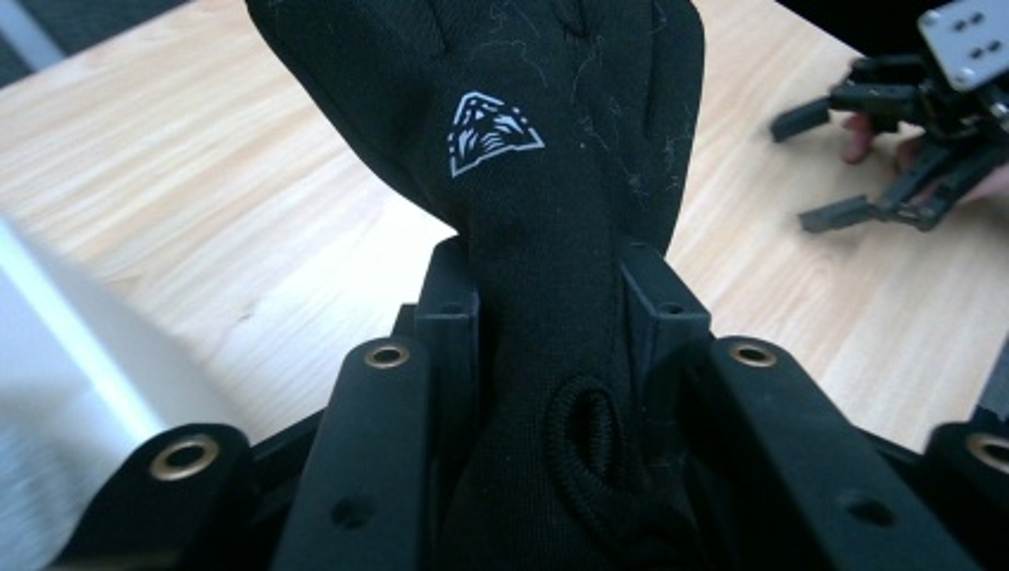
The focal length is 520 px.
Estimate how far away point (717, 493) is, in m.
0.070
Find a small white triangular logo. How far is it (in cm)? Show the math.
Position in the image: (491, 132)
Edges: (448, 139), (522, 114)
Apparent span = sqrt((522 - 448)^2 + (139 - 114)^2) = 78 px
True span: about 1.5 cm
Depth = focal length * true span / apparent span = 520 * 1.5 / 78 = 10.0 cm
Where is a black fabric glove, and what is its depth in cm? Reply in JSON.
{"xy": [512, 105], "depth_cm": 9.9}
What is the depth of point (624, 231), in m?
0.114
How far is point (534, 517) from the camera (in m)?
0.073
